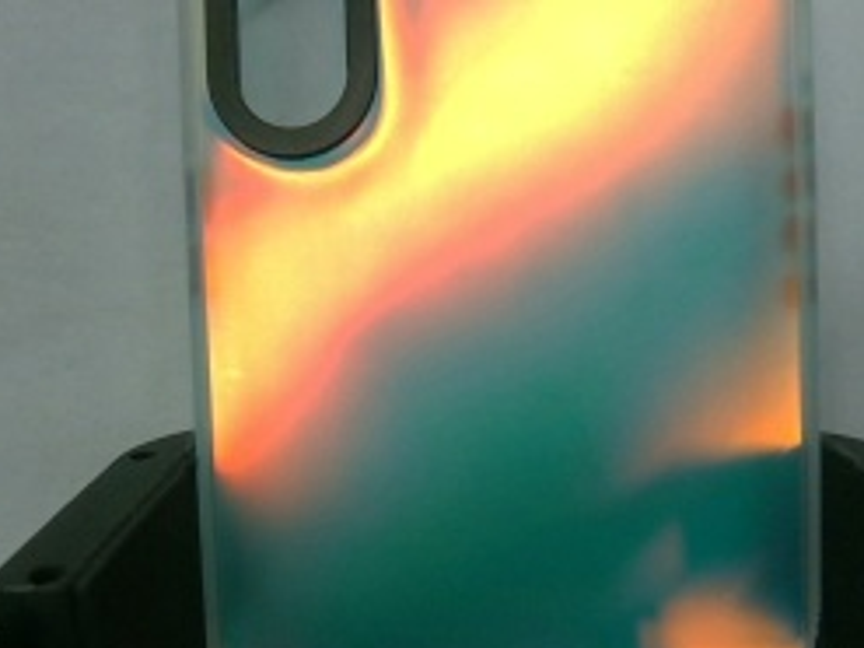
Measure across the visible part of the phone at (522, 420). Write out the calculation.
True span ≈ 6.7 cm
Edges: (201, 420), (809, 420)
Span in pixels = 809 − 201 = 608 px
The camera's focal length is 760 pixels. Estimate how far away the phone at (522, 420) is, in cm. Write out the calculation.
Distance = focal length × true span / span in pixels = 760 × 6.7 / 608 = 8.4 cm
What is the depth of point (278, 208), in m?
0.08
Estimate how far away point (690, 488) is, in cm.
8.3
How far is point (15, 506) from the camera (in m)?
0.10
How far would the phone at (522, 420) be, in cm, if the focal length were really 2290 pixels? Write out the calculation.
Distance = focal length × true span / span in pixels = 2290 × 6.7 / 608 = 25.2 cm
